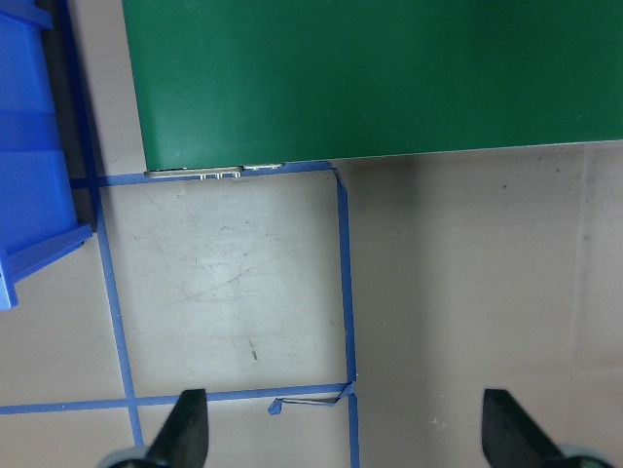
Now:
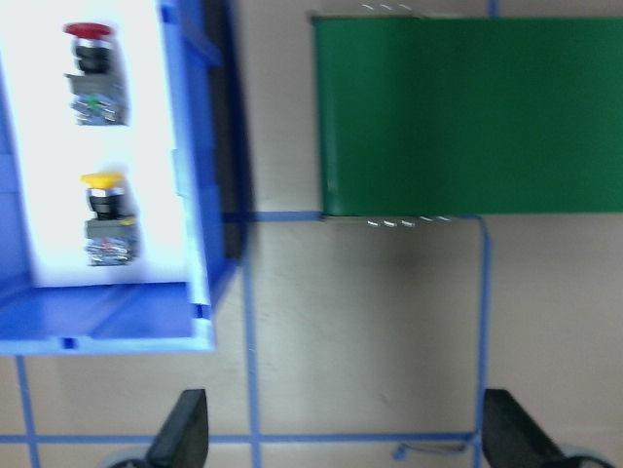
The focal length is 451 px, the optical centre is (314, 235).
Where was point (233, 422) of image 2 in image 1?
[106, 387]
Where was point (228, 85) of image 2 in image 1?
[60, 47]
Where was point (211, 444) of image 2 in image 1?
[90, 410]
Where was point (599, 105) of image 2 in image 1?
[410, 44]
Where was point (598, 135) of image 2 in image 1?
[412, 74]
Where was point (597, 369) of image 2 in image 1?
[463, 314]
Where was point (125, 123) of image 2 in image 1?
out of view
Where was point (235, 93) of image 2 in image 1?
[68, 55]
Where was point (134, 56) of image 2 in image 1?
out of view
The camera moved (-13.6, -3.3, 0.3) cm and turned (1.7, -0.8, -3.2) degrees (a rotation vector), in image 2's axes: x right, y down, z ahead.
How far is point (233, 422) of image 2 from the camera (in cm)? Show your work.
Match in image 1: (106, 387)
Lens distortion: small
Corrected for the turn = (106, 387) rotated by (-1.7, 0.8, 3.2) degrees = (103, 389)
Parallax in x = 103 - 233 = -130 px
Pixels from centre = 103 - 314 = -211 px
Depth = (focal length × move right - pixels from centre × move ahead) / parallax = (451 × (-13.6) - (-211) × 0.3) / (-130) = (-6133.6 - (-63.3)) / (-130) = -6070.3 / (-130) = 46.7 cm
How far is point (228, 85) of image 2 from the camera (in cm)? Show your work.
Match in image 1: (60, 47)
Lens distortion: small
Corrected for the turn = (60, 47) rotated by (-1.7, 0.8, 3.2) degrees = (82, 50)
Parallax in x = 82 - 228 = -146 px
Pixels from centre = 82 - 314 = -232 px
Depth = (focal length × move right - pixels from centre × move ahead) / parallax = (451 × (-13.6) - (-232) × 0.3) / (-146) = (-6133.6 - (-69.6)) / (-146) = -6064 / (-146) = 41.5 cm
